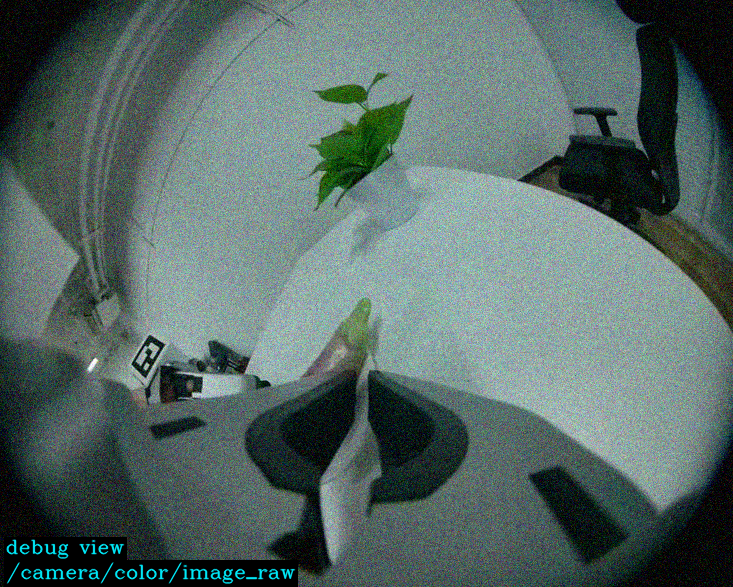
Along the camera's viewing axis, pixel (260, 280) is 162.1 centimetres out.
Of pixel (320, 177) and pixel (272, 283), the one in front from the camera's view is pixel (320, 177).
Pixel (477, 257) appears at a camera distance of 14.5 centimetres.
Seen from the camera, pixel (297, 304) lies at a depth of 38.3 centimetres.
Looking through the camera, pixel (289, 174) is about 104.6 centimetres away.
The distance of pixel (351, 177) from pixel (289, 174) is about 117.8 centimetres.
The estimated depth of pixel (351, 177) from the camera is 22.2 centimetres.
